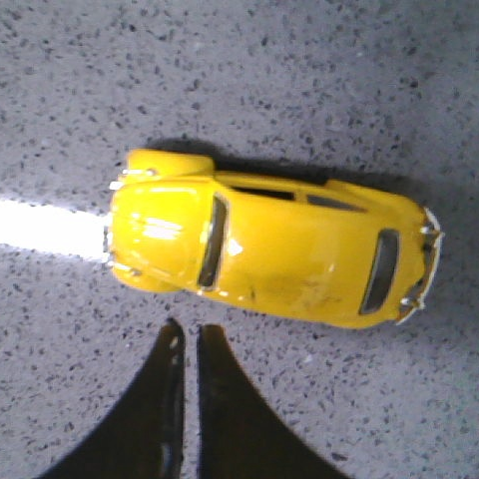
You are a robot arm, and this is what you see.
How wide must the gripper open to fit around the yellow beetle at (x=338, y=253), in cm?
4.1 cm
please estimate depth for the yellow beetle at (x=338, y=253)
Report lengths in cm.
14.2 cm
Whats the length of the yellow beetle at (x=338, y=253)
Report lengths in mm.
105 mm
